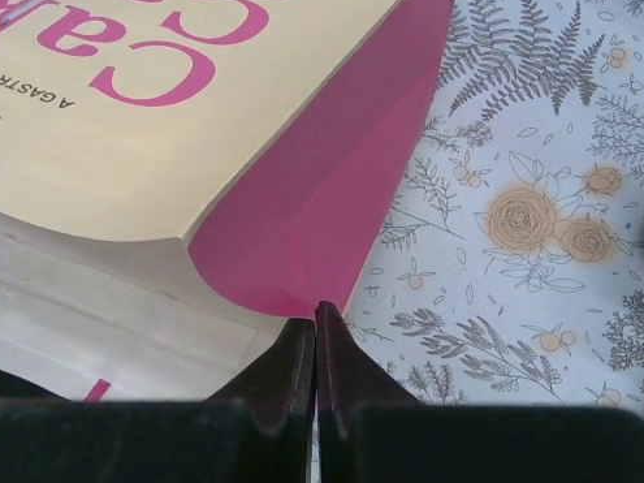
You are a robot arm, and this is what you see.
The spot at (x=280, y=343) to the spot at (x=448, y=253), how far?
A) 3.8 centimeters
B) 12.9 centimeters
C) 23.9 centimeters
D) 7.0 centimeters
C
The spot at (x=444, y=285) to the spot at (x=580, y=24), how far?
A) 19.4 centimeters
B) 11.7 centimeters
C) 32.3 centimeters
A
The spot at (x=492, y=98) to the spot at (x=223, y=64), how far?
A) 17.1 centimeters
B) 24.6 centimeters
B
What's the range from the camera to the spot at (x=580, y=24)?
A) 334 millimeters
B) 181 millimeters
A
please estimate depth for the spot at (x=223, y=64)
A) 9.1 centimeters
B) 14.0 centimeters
B
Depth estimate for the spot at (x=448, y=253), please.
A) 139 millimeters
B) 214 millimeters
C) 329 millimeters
C
